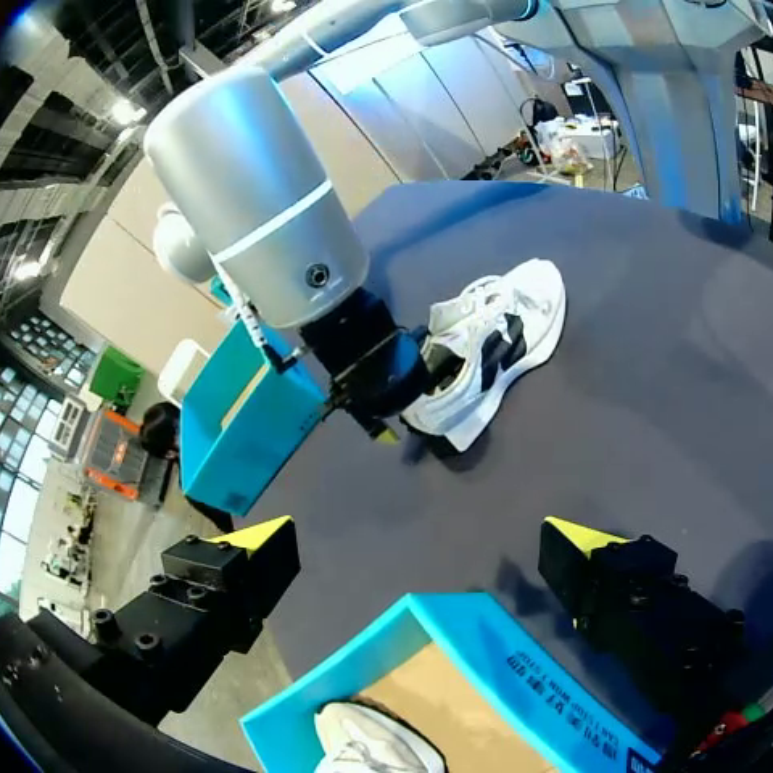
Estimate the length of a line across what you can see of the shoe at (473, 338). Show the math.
Physical span ≈ 13.2 cm
Edge pixels: (436, 304), (517, 378)
Span in pixels = √((517 − 436)² + (378 − 304)²) = 110 px
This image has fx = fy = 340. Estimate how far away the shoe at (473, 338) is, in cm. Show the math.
Depth = focal length × physical span ÷ span in pixels = 340 × 13.2 ÷ 110 = 40.8 cm
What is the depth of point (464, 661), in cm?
16.5
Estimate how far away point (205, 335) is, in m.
2.272
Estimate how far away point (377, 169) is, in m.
1.960
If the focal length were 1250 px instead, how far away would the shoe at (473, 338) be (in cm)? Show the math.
Depth = focal length × physical span ÷ span in pixels = 1250 × 13.2 ÷ 110 = 150.0 cm
